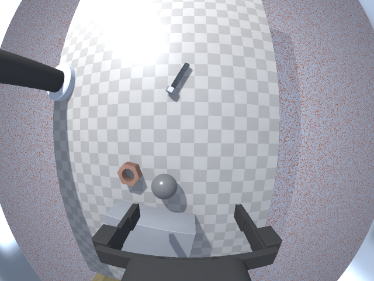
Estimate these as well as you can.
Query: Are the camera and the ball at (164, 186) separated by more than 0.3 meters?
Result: No
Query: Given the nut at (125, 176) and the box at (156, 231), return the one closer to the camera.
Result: box
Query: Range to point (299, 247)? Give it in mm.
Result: 1250
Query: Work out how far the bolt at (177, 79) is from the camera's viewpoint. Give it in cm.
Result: 24.9
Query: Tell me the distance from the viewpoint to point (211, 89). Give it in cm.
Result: 26.0
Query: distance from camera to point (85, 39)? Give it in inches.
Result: 10.0
